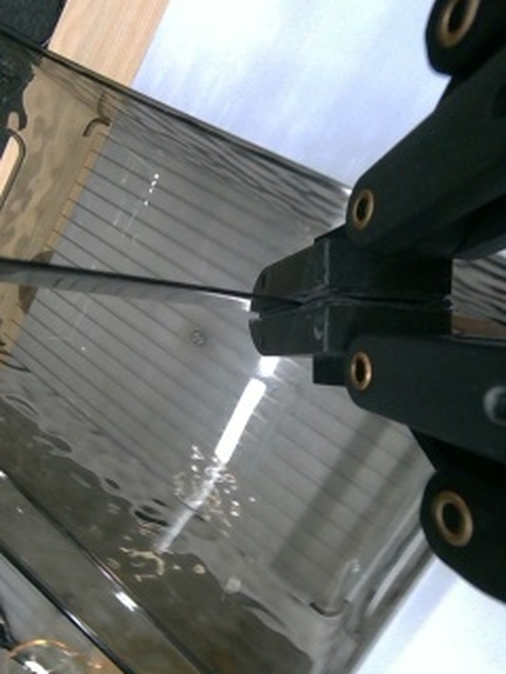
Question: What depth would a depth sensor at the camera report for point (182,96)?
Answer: ~0.252 m

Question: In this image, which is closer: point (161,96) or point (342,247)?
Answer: point (342,247)

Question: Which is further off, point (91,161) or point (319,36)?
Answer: point (91,161)

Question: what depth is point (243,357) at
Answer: ~0.225 m

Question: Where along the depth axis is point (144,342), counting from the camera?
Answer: ~0.245 m

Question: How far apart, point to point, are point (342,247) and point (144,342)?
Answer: ~0.181 m

